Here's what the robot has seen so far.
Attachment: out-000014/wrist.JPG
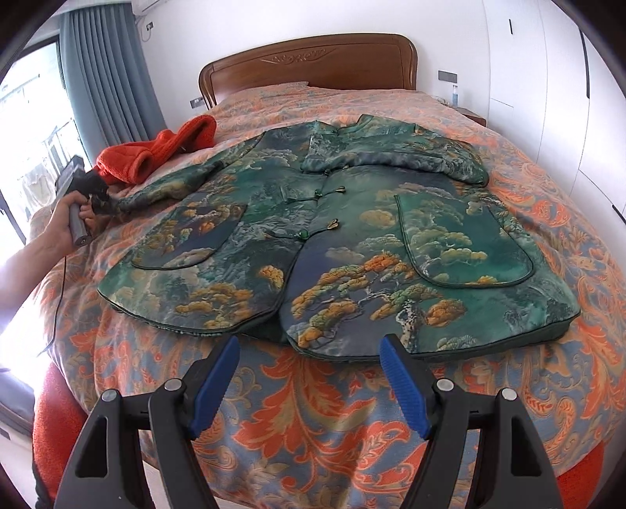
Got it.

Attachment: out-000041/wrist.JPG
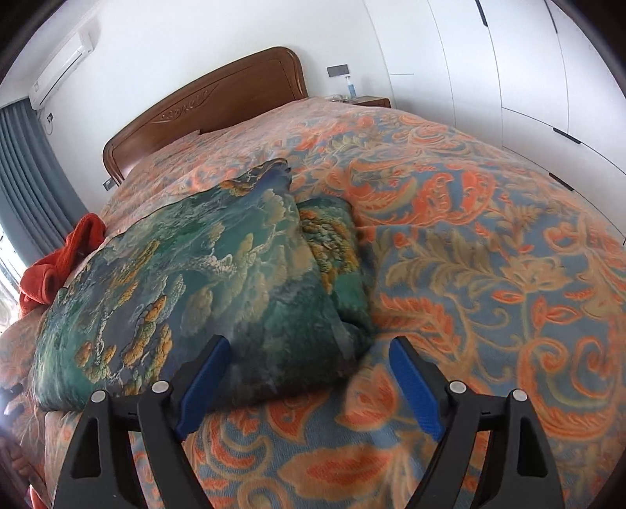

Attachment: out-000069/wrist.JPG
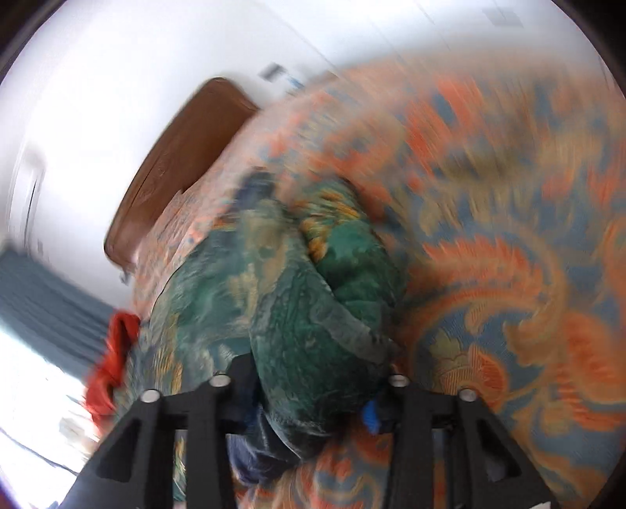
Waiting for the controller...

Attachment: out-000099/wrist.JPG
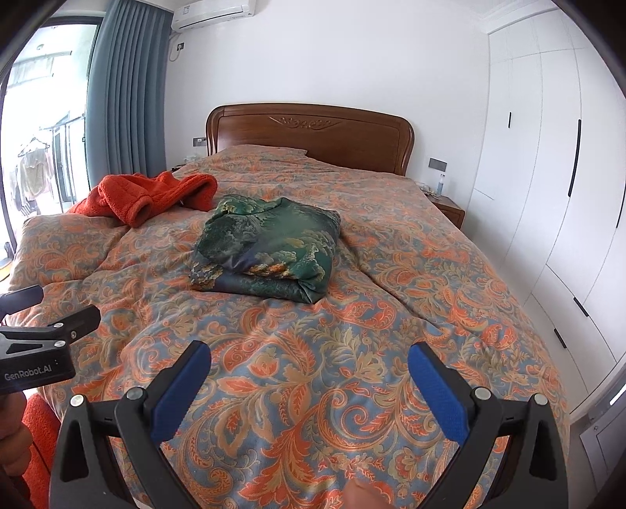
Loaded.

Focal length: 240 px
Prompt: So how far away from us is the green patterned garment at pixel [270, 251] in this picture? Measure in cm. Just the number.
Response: 39.4

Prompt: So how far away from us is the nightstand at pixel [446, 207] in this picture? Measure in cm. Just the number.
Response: 173.5

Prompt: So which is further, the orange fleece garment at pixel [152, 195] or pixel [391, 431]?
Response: orange fleece garment at pixel [152, 195]

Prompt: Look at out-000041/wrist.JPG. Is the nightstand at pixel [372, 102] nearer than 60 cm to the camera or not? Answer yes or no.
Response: no

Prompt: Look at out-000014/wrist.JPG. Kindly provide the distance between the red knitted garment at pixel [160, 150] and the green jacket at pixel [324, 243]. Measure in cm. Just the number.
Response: 78.8

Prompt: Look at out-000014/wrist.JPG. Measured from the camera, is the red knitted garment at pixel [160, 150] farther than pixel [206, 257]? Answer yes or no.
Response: yes

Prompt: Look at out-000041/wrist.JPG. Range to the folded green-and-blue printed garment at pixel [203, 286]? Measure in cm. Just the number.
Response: 13.6

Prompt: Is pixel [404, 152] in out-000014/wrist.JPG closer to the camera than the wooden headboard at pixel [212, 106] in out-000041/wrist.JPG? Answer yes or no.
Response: yes

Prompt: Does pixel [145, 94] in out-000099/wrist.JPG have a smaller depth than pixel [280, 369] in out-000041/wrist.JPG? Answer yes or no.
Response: no

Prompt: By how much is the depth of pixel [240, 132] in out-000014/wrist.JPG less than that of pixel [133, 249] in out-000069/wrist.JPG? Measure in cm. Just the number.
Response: 89.9

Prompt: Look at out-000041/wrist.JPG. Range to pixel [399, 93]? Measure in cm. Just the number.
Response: 161.8

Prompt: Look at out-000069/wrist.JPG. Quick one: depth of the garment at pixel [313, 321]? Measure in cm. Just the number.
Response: 8.2

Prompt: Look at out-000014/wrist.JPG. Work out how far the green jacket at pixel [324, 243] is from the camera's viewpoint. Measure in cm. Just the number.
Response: 22.5

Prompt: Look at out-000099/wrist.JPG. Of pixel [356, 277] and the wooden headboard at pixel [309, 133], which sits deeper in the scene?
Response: wooden headboard at pixel [309, 133]

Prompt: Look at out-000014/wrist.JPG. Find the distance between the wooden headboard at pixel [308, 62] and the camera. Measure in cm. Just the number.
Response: 138.3

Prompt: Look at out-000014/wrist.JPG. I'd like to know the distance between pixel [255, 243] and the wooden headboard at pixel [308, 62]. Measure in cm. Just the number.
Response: 197.7

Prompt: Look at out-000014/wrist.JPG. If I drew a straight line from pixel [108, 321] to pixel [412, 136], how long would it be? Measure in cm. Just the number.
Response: 62.1

